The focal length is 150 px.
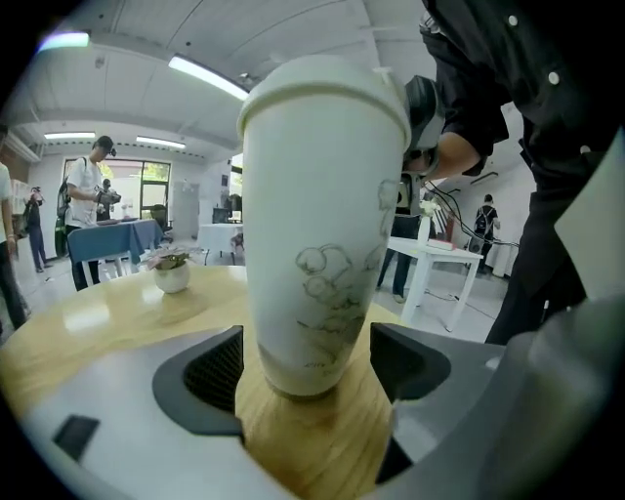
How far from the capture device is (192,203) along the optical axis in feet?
13.57

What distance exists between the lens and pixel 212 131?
2634 mm

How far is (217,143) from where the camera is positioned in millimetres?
3005
